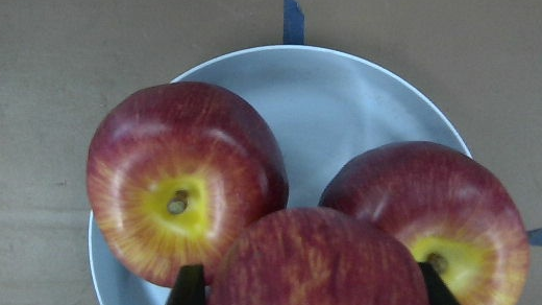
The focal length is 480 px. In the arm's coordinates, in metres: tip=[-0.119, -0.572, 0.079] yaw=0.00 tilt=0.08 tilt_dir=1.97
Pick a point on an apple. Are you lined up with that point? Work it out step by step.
Apple: pixel (314, 270)
Where the gripper would land: (300, 226)
Gap right in the image ≈ 0.002 m
Gap up in the image ≈ 0.020 m (measured parallel to the ground, though from here the point appears below the landing spot)
Image right, in the arm's axes = (cos(yaw), sin(yaw)) = (cos(0.00), sin(0.00)) = (1.000, 0.000)
Image up, in the arm's axes = (-sin(yaw), cos(yaw)) = (0.000, 1.000)
Move = gap right · image right + gap up · image up = 0.002 · (1.000, 0.000) + 0.020 · (0.000, 1.000) = (0.002, 0.020) m
Target = tip + move = (-0.119, -0.572) + (0.002, 0.020) = (-0.117, -0.552) m
Distance to move = √(0.002² + 0.020²) = 0.02010 m
Lined up (within 0.02 m)? 0.02010 ≥ 0.02, so no
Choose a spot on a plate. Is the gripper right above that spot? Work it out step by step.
Plate: pixel (340, 107)
Where the gripper would land: (300, 226)
Gap right in the image ≈ 0.020 m
Gap up in the image ≈ 0.058 m
Image right, in the arm's axes = (cos(yaw), sin(yaw)) = (cos(0.00), sin(0.00)) = (1.000, 0.000)
Image up, in the arm's axes = (-sin(yaw), cos(yaw)) = (0.000, 1.000)
Move = gap right · image right + gap up · image up = 0.020 · (1.000, 0.000) + 0.058 · (0.000, 1.000) = (0.020, 0.058) m
Target = tip + move = (-0.119, -0.572) + (0.020, 0.058) = (-0.099, -0.514) m
Distance to move = √(0.020² + 0.058²) = 0.061 m
Lined up (within 0.02 m)? 0.061 ≥ 0.02, so no
